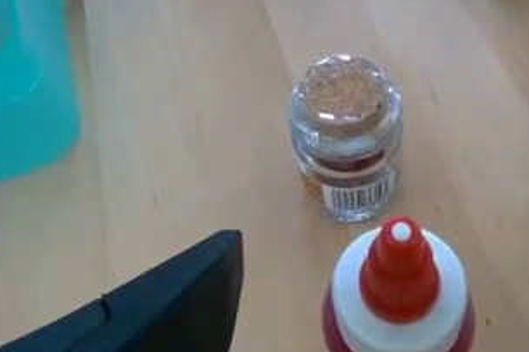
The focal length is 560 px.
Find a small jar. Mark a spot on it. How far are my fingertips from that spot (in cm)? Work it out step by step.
Where the fingertips would meet: at (390, 256), depth ≈ 11.0 cm
Small jar: at (346, 100), depth ≈ 18.2 cm
Forward = object depth − fingertip depth = 18.2 − 11.0 = 7.2 cm
Right of the fingertips ≈ -0.8 cm
Down from the fingertips ≈ -3.8 cm
Straight-line distance = √(forward² + right² + down²) = √(7.2² + (-0.8)² + (-3.8)²) = 8.2 cm
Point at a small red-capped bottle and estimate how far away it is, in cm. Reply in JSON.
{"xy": [396, 306], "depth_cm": 10.2}
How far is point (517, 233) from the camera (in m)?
0.215
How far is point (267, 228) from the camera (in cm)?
22.4
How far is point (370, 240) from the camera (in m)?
0.111
